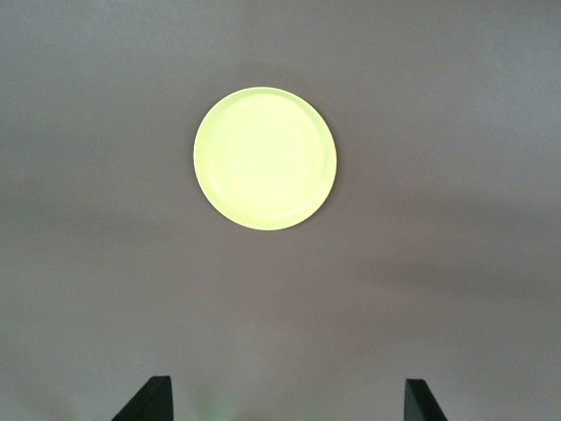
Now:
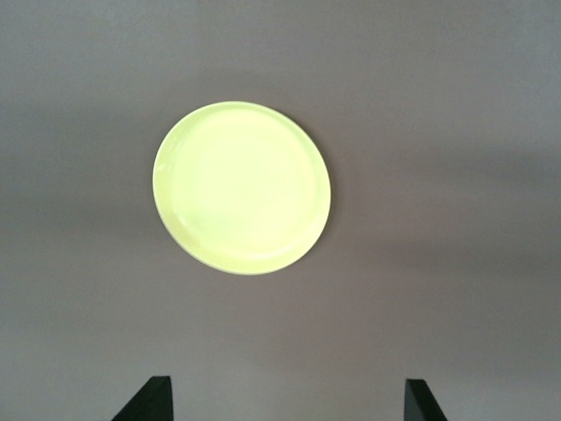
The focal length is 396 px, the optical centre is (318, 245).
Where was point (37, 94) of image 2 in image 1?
[105, 69]
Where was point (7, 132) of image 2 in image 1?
[73, 98]
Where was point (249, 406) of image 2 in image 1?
[249, 355]
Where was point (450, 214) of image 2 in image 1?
[428, 190]
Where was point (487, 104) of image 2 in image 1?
[459, 105]
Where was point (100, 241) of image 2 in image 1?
[138, 197]
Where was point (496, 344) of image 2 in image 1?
[459, 303]
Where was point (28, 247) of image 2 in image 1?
[72, 199]
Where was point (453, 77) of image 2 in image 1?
[435, 83]
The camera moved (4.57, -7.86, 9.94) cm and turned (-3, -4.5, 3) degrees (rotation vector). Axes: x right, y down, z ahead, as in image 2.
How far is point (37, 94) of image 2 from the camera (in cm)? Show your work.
In image 1: (105, 69)
Lens distortion: small
Corrected for the turn = (105, 69) rotated by (3, 4.5, -3) degrees = (130, 62)
Disparity in x = 130 - 37 = 93 px
Pixels from centre = 130 - 318 = -188 px
Depth = (focal length × move right - pixels from centre × move ahead) / disparity = (396 × 4.57 - (-188) × 9.94) / 93 = (1809.72 - (-1868.72)) / 93 = 3678.44 / 93 = 39.6 cm
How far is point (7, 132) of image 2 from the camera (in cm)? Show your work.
In image 1: (73, 98)
Lens distortion: small
Corrected for the turn = (73, 98) rotated by (3, 4.5, -3) degrees = (102, 93)
Disparity in x = 102 - 7 = 95 px
Pixels from centre = 102 - 318 = -216 px
Depth = (focal length × move right - pixels from centre × move ahead) / disparity = (396 × 4.57 - (-216) × 9.94) / 95 = (1809.72 - (-2147.04)) / 95 = 3956.76 / 95 = 41.7 cm
